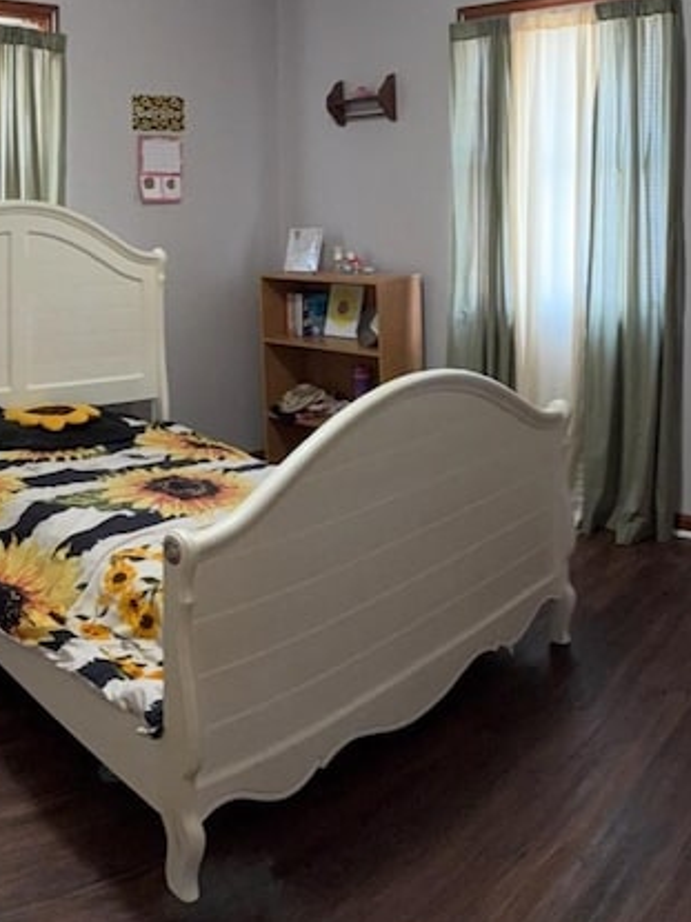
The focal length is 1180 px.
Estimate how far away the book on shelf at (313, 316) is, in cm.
560.9
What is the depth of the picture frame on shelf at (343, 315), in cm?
545.5
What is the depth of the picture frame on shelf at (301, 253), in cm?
569.3
